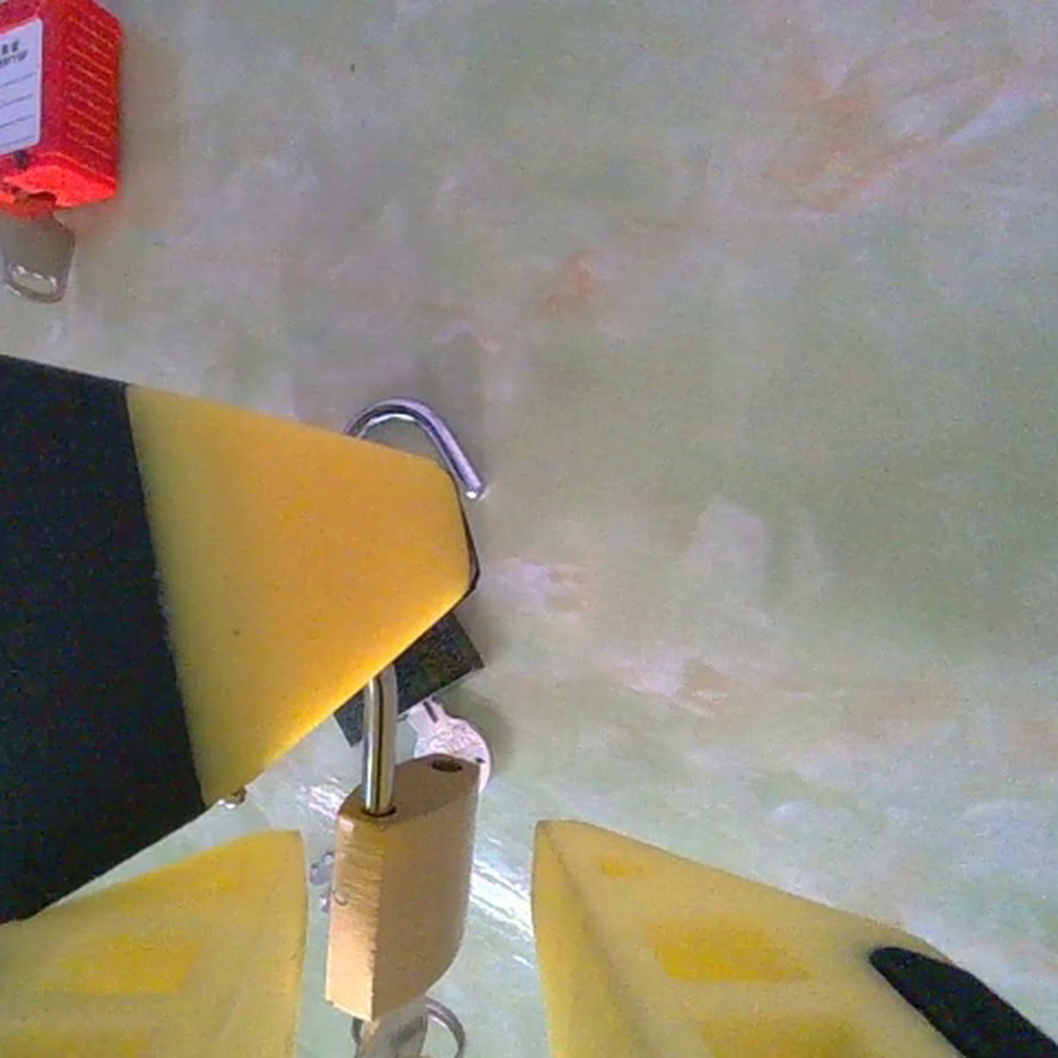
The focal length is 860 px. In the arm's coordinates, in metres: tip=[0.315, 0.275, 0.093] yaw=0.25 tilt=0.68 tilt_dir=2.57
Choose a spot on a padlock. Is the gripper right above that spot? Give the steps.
Padlock: at (402, 882)
Spot straight below the gripper: (419, 866)
Offset right in the picture ≈ -0.001 m
Offset up in the picture ≈ -0.002 m
Picture right, in the arm's axes = (cos(yaw), sin(yaw)) = (cos(0.25), sin(0.25)) = (0.969, 0.247)
Picture up, in the arm's axes = (-sin(yaw), cos(yaw)) = (-0.247, 0.969)
Move = offset right · picture right + offset up · picture up = -0.001 · (0.969, 0.247) + (-0.002) · (-0.247, 0.969) = (0.000, -0.002) m
Goal = tip + move = (0.315, 0.275) + (0.000, -0.002) = (0.315, 0.273) m
Distance to move = √(0.000² + (-0.002)²) = 0.002 m
Lined up (within 0.02 m)? 0.002 < 0.02, so yes
